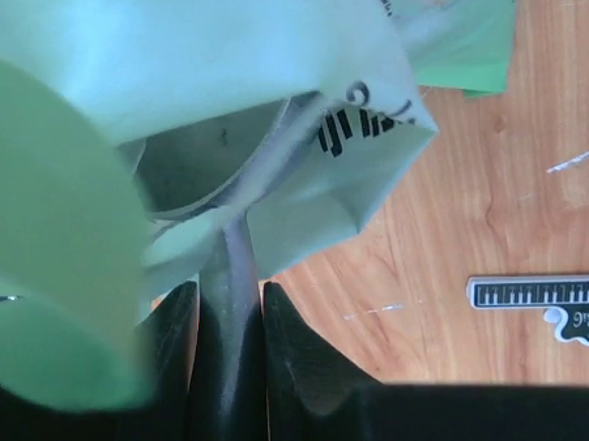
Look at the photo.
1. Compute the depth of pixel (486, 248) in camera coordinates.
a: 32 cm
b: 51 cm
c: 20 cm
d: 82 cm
a
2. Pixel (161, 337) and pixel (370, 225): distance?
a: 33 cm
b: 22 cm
b
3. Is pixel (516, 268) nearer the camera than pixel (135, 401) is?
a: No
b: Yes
a
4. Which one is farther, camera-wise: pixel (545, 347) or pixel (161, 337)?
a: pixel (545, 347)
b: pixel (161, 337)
a
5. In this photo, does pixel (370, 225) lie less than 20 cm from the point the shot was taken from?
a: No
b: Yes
a
